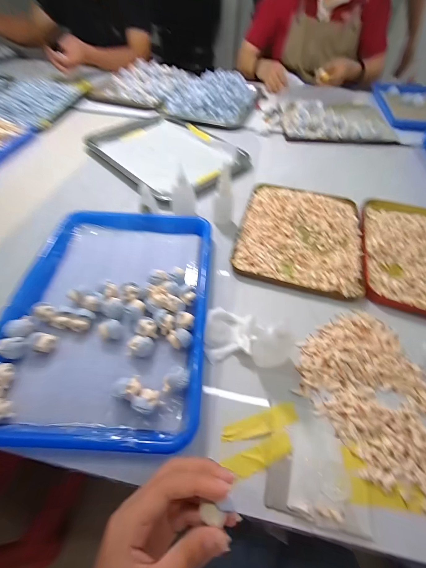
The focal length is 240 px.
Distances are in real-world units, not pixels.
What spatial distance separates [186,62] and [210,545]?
2385 mm

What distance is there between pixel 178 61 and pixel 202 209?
1906 mm

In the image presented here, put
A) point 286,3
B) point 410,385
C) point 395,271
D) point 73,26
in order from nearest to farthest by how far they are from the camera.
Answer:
point 410,385
point 395,271
point 286,3
point 73,26

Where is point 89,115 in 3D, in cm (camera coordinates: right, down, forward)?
(-35.5, -48.3, 68.2)

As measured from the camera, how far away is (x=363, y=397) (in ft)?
0.877

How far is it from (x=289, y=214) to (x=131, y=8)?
1150 millimetres

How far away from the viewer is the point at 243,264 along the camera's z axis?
371 mm

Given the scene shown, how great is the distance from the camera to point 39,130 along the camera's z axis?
0.614m

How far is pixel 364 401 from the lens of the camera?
0.870 ft

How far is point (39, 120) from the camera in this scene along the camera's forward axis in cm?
63.4

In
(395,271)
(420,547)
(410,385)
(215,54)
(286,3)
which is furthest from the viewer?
(215,54)

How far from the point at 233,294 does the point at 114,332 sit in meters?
0.166

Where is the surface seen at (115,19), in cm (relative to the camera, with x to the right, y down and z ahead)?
(-38.6, -105.3, 94.6)

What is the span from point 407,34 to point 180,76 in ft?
3.935

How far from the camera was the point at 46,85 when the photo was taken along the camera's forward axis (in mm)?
719

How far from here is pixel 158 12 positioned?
1442 millimetres

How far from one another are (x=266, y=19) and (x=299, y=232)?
3.169 feet

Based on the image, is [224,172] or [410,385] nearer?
[410,385]

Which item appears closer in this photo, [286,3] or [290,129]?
[290,129]

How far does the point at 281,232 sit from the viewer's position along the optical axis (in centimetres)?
41.3

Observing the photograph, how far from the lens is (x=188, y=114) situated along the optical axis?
2.216 ft

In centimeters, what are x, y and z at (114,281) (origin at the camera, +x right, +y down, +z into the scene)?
(-13.9, -0.4, 33.4)
